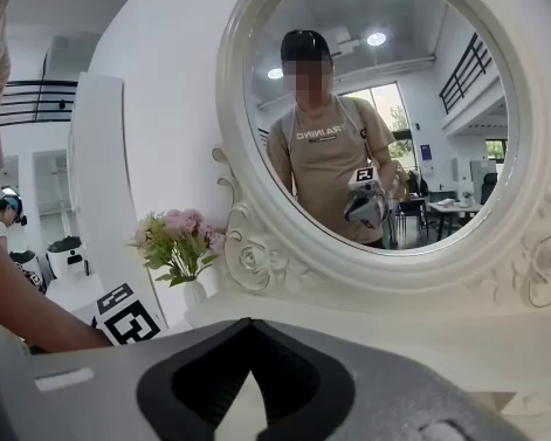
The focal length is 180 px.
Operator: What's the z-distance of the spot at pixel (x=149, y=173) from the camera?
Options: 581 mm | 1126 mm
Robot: 581 mm
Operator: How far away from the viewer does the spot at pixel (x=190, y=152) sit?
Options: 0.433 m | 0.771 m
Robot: 0.433 m
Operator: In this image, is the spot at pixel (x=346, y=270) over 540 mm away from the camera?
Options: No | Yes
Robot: No
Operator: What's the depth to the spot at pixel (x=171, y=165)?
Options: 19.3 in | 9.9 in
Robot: 19.3 in
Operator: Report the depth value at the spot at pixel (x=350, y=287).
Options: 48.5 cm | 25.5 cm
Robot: 25.5 cm
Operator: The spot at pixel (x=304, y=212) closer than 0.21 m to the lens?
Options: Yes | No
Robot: No
